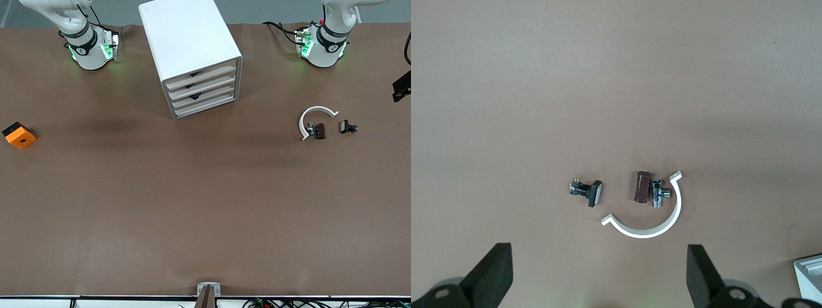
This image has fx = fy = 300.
The real-world distance between the point at (x=642, y=117) and the white curved strip at (x=664, y=228) is approximately 24.0 centimeters.
The direct distance between the point at (x=780, y=0) and the point at (x=521, y=222) works out to 69.0 centimeters.
The point at (x=642, y=117) appears at a camera distance of 60.0 centimeters.
In this image, the depth of the white curved strip at (x=664, y=228) is roughly 63.4 centimeters.
